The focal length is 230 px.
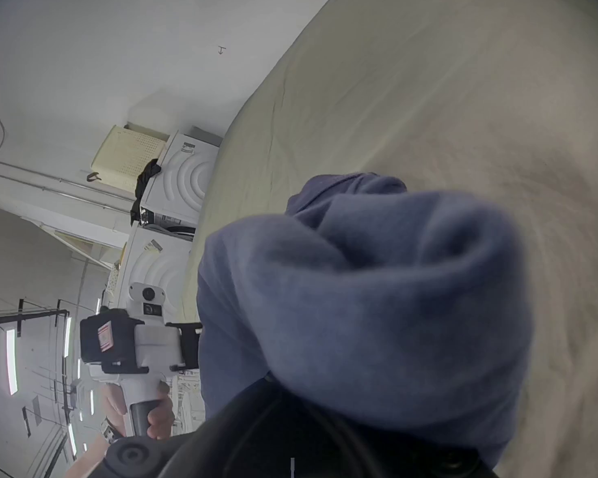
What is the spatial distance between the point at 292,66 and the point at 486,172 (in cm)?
52.7

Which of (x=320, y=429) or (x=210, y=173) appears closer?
(x=320, y=429)

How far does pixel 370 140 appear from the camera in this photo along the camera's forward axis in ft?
0.456

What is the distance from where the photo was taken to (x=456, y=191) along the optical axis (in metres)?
0.080

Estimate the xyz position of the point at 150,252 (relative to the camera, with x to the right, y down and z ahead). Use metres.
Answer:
(-0.748, 0.052, 1.007)

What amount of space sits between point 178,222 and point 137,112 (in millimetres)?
906

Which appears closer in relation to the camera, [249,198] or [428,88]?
[428,88]

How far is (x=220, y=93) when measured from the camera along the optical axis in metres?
1.096

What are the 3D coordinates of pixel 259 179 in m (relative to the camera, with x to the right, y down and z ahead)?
(-0.057, -0.087, 0.326)

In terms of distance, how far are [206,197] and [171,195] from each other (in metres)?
0.327

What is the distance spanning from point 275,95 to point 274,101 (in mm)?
33

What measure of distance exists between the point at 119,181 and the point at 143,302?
5.030ft

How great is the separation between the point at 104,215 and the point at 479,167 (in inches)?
92.53

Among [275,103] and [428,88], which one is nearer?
[428,88]

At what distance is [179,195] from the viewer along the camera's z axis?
1160 millimetres

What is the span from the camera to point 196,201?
121.0 centimetres

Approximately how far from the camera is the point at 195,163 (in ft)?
4.106

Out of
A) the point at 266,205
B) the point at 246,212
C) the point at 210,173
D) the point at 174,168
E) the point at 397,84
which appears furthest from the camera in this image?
the point at 210,173

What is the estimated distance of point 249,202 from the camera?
0.334 m

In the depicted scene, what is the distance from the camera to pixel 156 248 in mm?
1029

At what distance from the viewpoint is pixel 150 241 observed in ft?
3.343

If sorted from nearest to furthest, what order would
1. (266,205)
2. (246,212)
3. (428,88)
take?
(428,88) < (266,205) < (246,212)

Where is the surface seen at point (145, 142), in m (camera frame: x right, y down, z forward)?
(-1.048, -0.700, 1.292)
